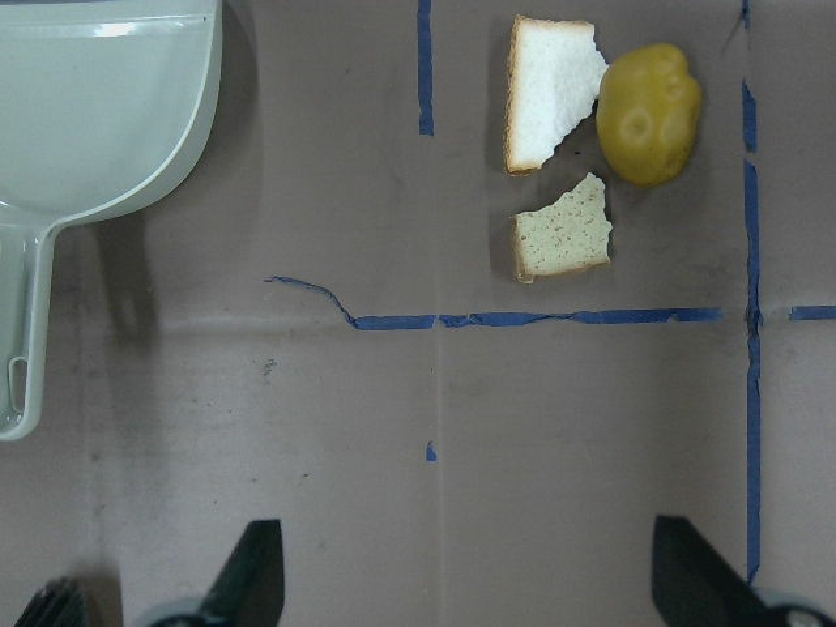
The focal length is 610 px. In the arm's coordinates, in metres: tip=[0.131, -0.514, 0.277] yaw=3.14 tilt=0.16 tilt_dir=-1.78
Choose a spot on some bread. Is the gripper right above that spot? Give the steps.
Bread: pixel (555, 62)
Spot straight below the gripper: (427, 409)
Error right in the picture: about 0.094 m
Error up in the picture: about 0.241 m
Picture right, in the arm's axes = (cos(yaw), sin(yaw)) = (cos(3.14), sin(3.14)) = (-1.000, 0.002)
Picture up, in the arm's axes = (-sin(yaw), cos(yaw)) = (-0.002, -1.000)
Move = error right * picture right + error up * picture up = 0.094 * (-1.000, 0.002) + 0.241 * (-0.002, -1.000) = (-0.094, -0.241) m
Target = tip + move = (0.131, -0.514) + (-0.094, -0.241) = (0.037, -0.755) m
Distance to move = sqrt((-0.094)^2 + (-0.241)^2) = 0.259 m
Lined up (within 0.02 m)? 0.259 >= 0.02, so no
